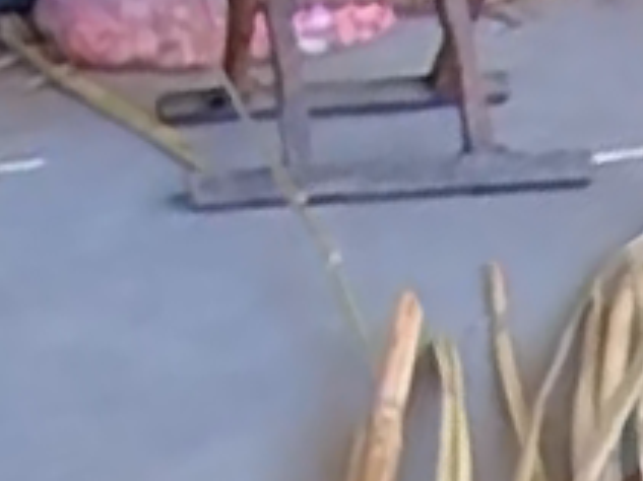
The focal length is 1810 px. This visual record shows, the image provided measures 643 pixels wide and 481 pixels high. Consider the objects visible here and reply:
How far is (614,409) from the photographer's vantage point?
0.897m

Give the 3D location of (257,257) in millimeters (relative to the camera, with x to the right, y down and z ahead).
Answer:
(-40, 11, 1146)

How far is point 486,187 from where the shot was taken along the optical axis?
1.243 m

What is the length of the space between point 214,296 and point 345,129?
13.76 inches

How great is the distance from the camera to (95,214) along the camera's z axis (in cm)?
122.2

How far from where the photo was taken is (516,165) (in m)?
1.257

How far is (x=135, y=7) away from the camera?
4.912ft

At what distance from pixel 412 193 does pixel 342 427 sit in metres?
0.309

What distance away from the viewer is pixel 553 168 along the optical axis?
1.264 metres

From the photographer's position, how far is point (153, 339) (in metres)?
1.041

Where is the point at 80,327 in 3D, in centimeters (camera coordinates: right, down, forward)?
(-13.8, 5.0, 105.3)

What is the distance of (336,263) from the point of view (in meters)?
1.094

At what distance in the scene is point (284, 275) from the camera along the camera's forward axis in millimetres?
1113

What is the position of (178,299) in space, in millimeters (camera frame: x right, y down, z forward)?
(-85, 36, 1092)
